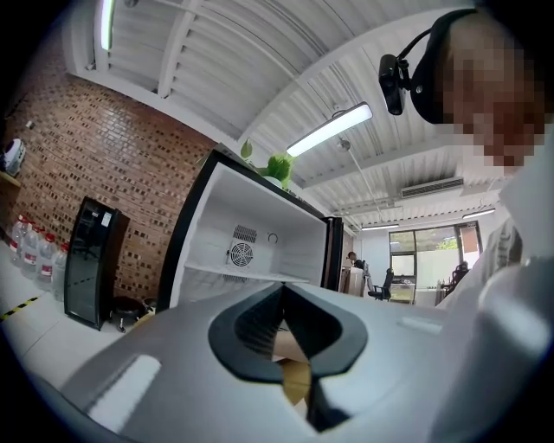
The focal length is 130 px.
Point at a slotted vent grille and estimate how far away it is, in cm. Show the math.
Location: (243, 233)
Edges: (234, 230), (256, 237)
Size in pixels = √((256 - 234)² + (237 - 230)²) = 23 px
Physical size ≈ 8.2 cm
Depth = focal length × physical size / size in pixels = 130 × 8.2 / 23 = 46.3 cm
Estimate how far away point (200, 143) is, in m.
1.499
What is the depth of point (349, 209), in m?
3.529
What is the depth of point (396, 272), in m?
3.018
